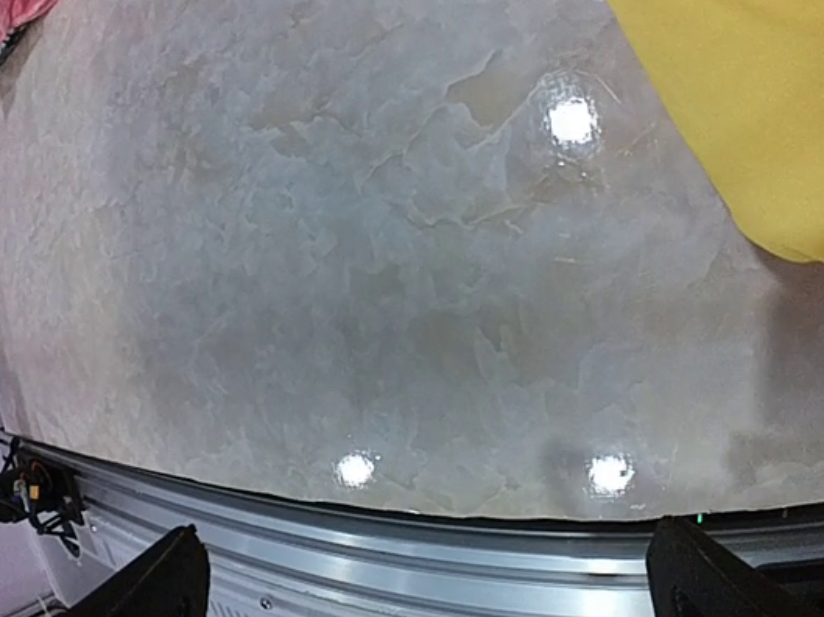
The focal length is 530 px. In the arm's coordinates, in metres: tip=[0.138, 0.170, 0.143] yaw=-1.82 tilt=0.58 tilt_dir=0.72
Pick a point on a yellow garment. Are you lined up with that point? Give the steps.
Yellow garment: at (771, 25)
Spot straight below the gripper: (580, 378)
Offset right in the picture ≈ 0.063 m
Offset up in the picture ≈ 0.108 m
Picture right, in the arm's axes = (cos(yaw), sin(yaw)) = (cos(-1.82), sin(-1.82)) = (-0.247, -0.969)
Picture up, in the arm's axes = (-sin(yaw), cos(yaw)) = (0.969, -0.247)
Move = offset right × picture right + offset up × picture up = 0.063 × (-0.247, -0.969) + 0.108 × (0.969, -0.247) = (0.089, -0.088) m
Goal = tip + move = (0.138, 0.170) + (0.089, -0.088) = (0.227, 0.082) m
Distance to move = √(0.089² + (-0.088)²) = 0.125 m
Lined up (within 0.02 m)? 0.125 ≥ 0.02, so no
